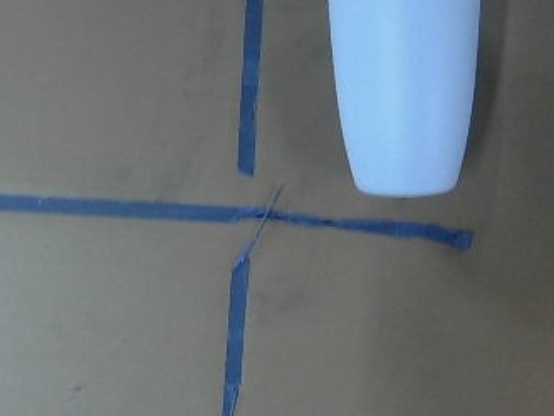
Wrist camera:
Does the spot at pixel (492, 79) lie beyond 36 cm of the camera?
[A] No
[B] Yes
B
